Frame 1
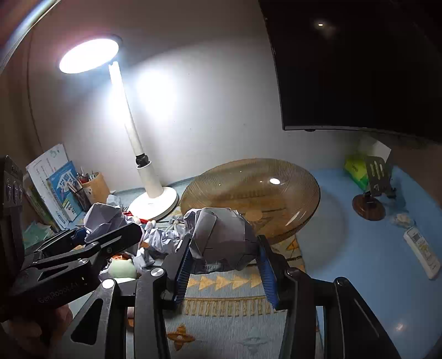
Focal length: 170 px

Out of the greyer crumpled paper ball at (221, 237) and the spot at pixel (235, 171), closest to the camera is the greyer crumpled paper ball at (221, 237).
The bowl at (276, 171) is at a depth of 39.1 cm.
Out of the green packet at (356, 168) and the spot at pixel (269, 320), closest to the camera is the spot at pixel (269, 320).
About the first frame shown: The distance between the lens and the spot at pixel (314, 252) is 24.8 cm.
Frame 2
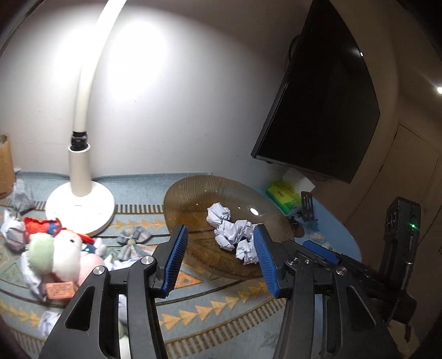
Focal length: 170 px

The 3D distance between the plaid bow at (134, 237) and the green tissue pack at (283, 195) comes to 48.1 cm.
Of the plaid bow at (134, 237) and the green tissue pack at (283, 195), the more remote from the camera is the green tissue pack.
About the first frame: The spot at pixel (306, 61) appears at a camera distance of 22.1 cm.
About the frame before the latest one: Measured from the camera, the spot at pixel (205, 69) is 33.6 cm away.
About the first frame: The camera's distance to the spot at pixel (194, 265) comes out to 10.7 cm.
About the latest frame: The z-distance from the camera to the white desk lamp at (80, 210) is 23.3 cm.
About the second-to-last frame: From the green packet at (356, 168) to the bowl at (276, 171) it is 24.4 cm.
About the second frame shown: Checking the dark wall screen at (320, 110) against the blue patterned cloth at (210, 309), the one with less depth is the blue patterned cloth.
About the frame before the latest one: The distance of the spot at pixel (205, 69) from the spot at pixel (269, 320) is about 51.6 cm.
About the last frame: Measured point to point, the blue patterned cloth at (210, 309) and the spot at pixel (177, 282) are 6.6 cm apart.
